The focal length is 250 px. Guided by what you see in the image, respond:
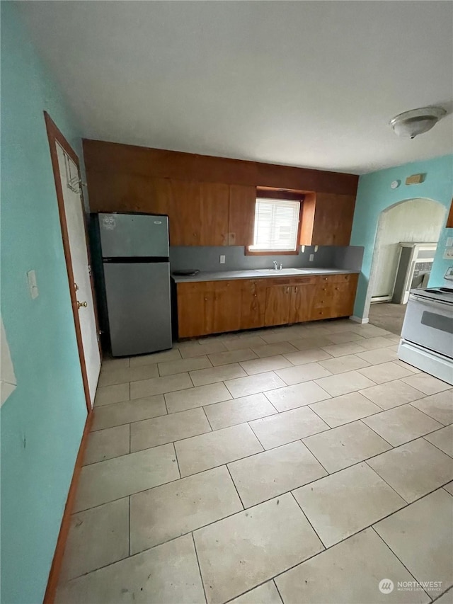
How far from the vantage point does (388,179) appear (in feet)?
11.6

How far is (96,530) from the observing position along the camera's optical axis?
1.26 metres

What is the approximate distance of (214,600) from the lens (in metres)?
1.04

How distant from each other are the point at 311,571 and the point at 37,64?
9.53 ft

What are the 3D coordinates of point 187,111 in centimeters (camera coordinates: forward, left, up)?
(196, 31, 152)

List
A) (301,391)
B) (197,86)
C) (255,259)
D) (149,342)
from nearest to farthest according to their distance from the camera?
(197,86) → (301,391) → (149,342) → (255,259)

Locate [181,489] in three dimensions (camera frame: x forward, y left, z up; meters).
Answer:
(1.48, 0.27, -1.12)

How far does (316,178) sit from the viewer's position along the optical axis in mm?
3719

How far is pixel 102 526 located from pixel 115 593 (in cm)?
30

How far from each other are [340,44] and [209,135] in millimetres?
1471

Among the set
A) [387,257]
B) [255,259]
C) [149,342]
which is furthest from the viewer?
[387,257]

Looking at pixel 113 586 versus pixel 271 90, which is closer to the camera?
pixel 113 586

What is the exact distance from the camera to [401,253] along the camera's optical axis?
5.08 meters

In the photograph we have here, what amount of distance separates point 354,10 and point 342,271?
136 inches

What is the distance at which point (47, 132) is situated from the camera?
55.9 inches

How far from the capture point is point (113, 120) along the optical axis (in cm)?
217

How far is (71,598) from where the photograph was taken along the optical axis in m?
1.02

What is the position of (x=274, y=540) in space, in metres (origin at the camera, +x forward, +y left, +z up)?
(1.24, -0.24, -1.20)

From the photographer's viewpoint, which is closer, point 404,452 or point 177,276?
point 404,452

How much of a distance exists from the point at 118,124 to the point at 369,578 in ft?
11.4

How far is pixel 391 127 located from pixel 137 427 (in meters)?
3.28

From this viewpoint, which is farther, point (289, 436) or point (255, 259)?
point (255, 259)

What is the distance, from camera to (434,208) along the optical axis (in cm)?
510
